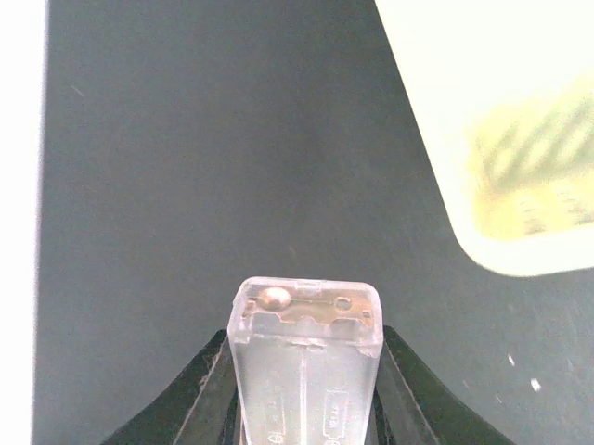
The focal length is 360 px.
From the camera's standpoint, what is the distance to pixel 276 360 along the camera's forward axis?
7.9 centimetres

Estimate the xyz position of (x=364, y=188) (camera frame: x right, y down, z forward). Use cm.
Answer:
(4.5, -2.2, 22.9)

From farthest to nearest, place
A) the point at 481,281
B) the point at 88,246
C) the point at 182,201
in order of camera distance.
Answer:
1. the point at 88,246
2. the point at 182,201
3. the point at 481,281

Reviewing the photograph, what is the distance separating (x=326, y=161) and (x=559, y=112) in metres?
0.125

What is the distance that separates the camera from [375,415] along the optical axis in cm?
8.2

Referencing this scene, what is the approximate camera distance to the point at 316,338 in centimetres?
7.4

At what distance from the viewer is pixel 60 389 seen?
19.76 inches

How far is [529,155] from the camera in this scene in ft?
0.595

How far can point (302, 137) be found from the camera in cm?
24.2

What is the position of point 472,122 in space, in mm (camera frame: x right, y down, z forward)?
(95, -53, 190)

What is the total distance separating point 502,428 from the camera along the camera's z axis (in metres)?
0.217

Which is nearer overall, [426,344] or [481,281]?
[481,281]

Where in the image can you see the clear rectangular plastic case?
(304, 362)

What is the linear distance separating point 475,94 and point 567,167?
5.7cm

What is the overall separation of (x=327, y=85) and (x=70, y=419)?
57.0cm

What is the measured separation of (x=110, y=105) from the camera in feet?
1.083

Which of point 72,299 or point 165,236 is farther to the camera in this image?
point 72,299

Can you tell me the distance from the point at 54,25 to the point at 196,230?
0.254 metres
